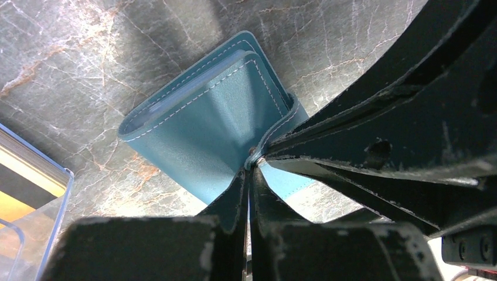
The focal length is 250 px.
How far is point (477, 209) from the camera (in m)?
0.061
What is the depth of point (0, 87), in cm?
10.3
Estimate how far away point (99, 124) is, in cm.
12.4
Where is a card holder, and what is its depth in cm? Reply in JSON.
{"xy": [202, 128], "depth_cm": 12.0}
